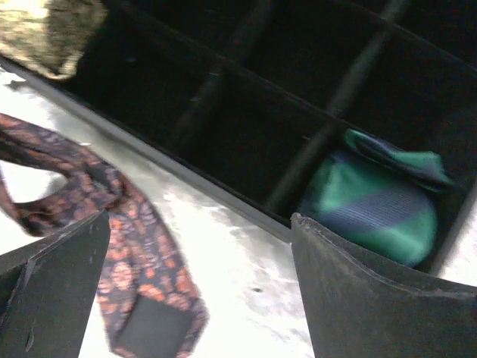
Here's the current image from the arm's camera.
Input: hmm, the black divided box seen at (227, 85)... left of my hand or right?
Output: right
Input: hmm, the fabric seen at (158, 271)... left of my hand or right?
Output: left
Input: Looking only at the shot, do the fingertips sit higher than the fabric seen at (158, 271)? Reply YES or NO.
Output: YES
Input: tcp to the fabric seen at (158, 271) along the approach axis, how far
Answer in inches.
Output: 1.2
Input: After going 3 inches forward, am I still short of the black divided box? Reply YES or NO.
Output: YES
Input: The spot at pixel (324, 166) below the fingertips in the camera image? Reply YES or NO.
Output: NO
